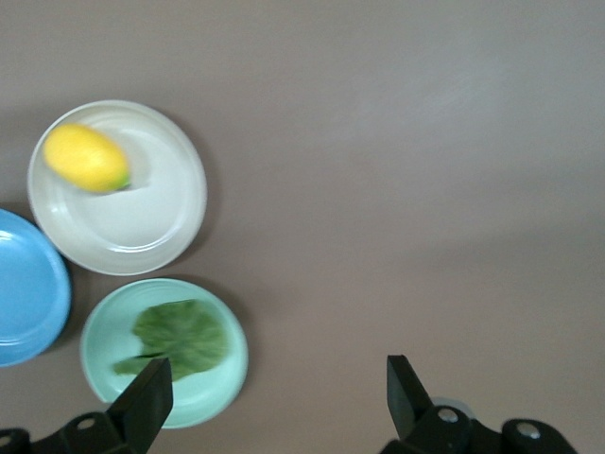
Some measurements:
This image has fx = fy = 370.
A vertical line sweeps across the photo from right to left. Which does it reach last, the lettuce at [180, 340] or the lemon at [87, 157]?
1) the lemon
2) the lettuce
1
If a pointer landed on the lettuce at [180, 340] when it was meant for the lemon at [87, 157], which direction would correct it, left or right?
1) right
2) left
2
